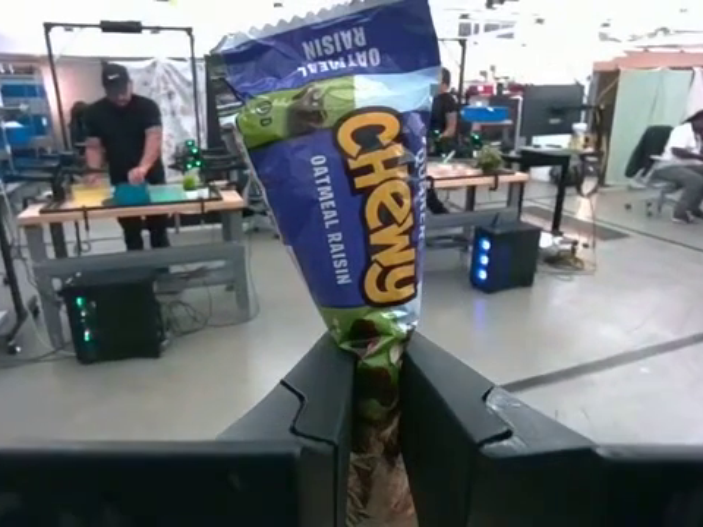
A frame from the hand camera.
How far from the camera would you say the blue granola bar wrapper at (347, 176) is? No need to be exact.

about 8 centimetres

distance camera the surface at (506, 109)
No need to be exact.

about 396 centimetres

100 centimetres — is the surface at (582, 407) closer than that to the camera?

no

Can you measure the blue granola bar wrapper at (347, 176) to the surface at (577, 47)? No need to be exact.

about 546 centimetres

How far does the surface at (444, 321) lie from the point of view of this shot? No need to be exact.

about 298 centimetres

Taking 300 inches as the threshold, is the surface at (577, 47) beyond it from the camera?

no

